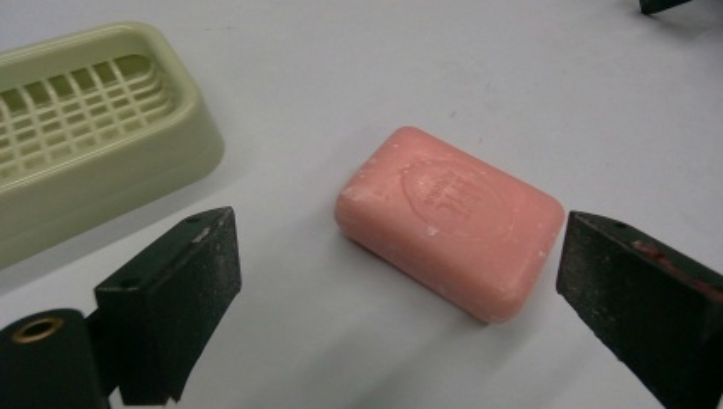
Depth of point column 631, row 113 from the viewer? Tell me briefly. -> 21.4cm or so.
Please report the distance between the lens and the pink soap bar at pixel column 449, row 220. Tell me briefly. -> Close to 13.1cm.
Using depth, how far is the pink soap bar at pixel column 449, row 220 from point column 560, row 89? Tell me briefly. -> Roughly 14.7cm.
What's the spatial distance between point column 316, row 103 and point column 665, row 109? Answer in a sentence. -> The distance is about 20.6cm.
